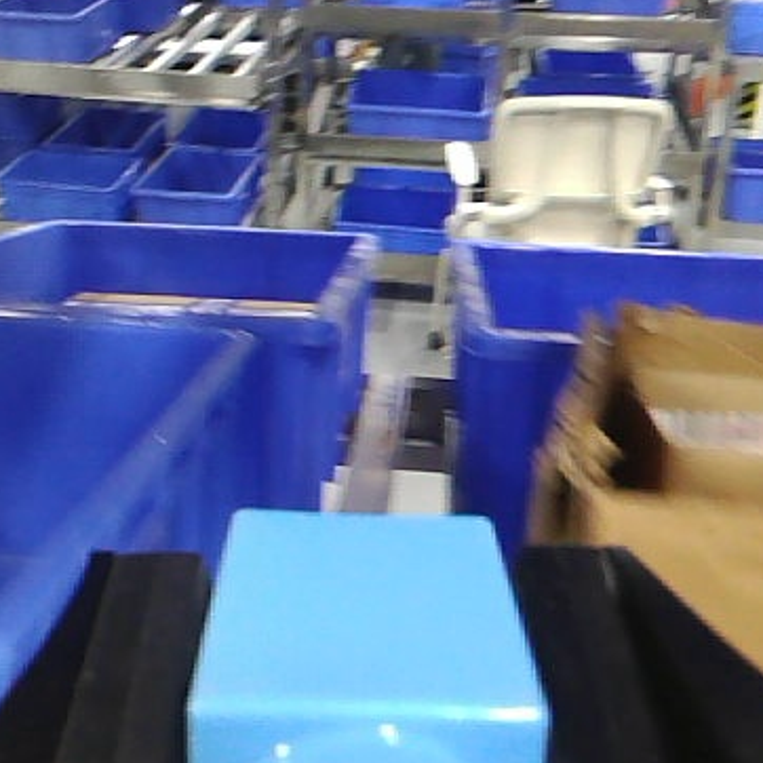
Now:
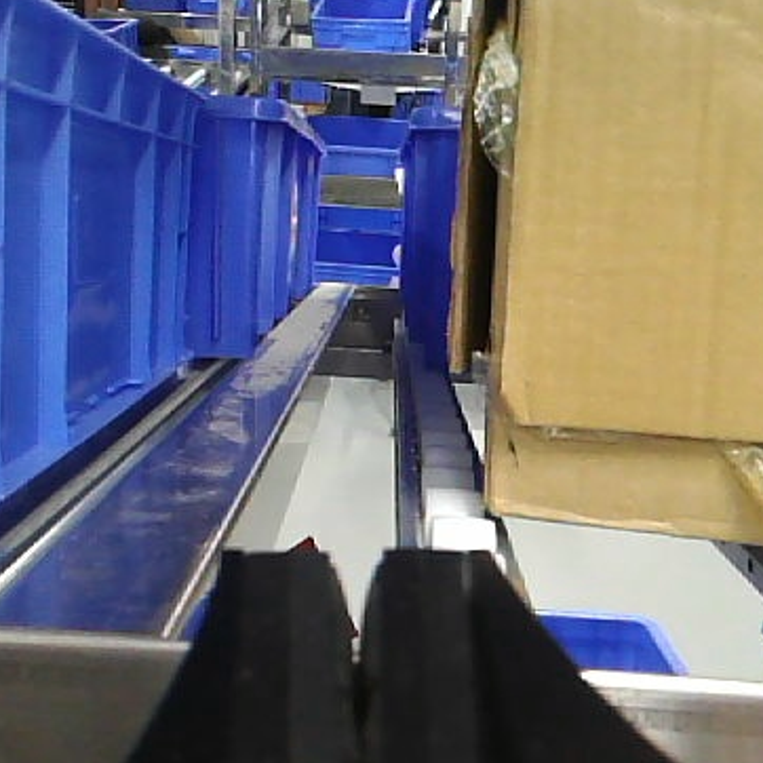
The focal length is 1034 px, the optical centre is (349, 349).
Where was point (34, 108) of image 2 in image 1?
hidden
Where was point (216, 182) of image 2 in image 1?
[263, 404]
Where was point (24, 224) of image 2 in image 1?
hidden
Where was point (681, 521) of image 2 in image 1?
out of view
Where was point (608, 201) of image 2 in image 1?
hidden
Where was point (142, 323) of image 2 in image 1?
hidden
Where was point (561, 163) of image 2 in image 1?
hidden
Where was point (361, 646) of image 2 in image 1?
on the gripper
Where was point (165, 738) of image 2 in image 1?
on the gripper
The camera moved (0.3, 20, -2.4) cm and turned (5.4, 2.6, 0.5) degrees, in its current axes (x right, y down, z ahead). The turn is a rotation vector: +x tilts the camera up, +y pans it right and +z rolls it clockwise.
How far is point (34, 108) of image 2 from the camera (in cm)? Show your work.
In image 1: hidden, so can't triangulate
Depth by eye: about 33.8 cm
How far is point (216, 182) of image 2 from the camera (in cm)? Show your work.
In image 1: (263, 404)
Lens distortion: small
Corrected for the turn = (263, 404) rotated by (-5.4, -2.6, -0.5) degrees = (215, 504)
Parallax in y = 504 - 182 = 322 px
Pixels from centre = 504 - 349 = 155 px
Depth = (focal length * move down - pixels from centre * move ahead) / parallax = (1034 * 20 - 155 * (-2.4)) / 322 = (20680 - (-372)) / 322 = 21052 / 322 = 65.4 cm
